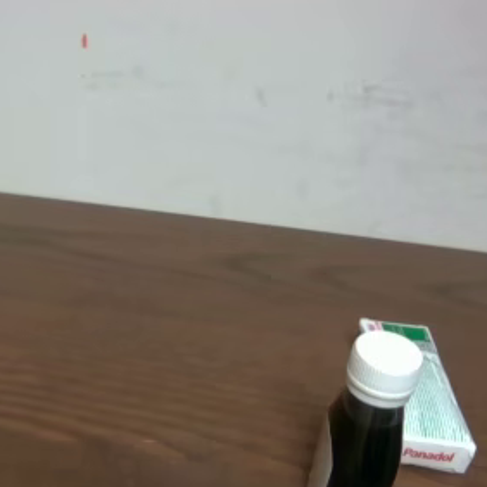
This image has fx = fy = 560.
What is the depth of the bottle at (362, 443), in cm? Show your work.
Real size ≈ 3.5 cm
Opposite edges: (322, 432), (399, 453)
Size in pixels = √((399 - 322)² + (453 - 432)²) = 80 px
Distance from the camera = focal length · real size / size in pixels = 560 · 3.5 / 80 = 24.5 cm
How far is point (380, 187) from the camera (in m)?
0.581
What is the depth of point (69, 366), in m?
0.385
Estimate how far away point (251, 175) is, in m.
0.590
